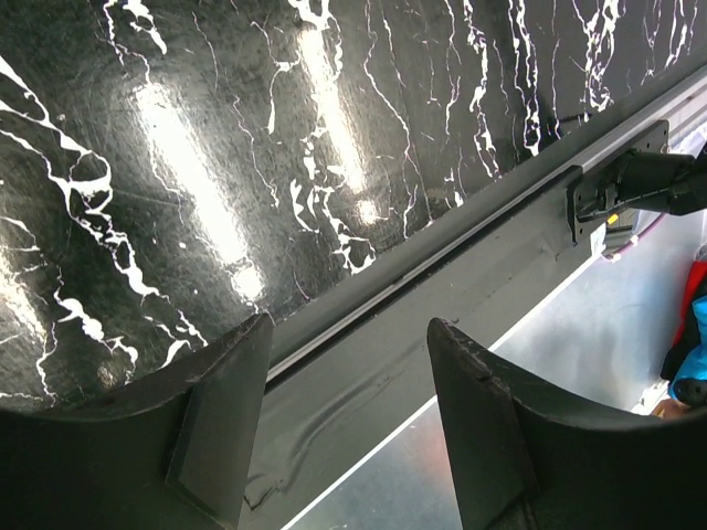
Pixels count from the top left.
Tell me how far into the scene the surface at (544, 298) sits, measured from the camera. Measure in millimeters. around 477 mm
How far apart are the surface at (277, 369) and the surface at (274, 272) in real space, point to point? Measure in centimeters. around 7.5 cm
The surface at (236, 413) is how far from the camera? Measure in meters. around 0.107 m
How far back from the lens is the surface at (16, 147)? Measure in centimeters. around 19.4 cm
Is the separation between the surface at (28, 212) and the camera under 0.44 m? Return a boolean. true
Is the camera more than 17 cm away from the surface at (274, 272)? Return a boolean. true
